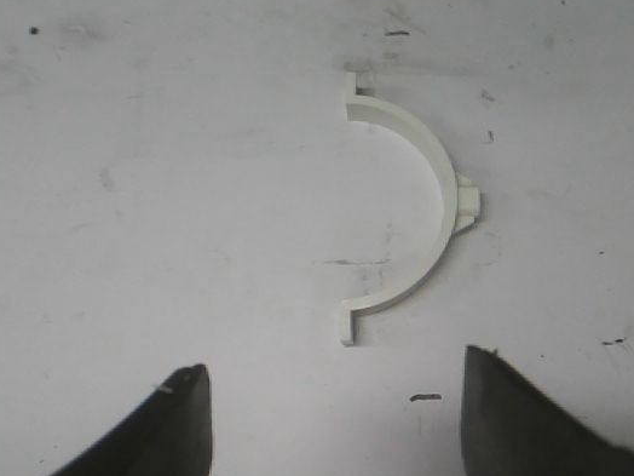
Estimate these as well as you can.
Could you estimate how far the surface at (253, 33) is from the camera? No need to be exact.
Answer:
38 cm
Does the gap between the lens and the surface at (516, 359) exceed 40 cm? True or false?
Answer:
false
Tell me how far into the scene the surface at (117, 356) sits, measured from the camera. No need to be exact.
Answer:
33 cm
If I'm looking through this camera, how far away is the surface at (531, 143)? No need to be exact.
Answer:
34 cm
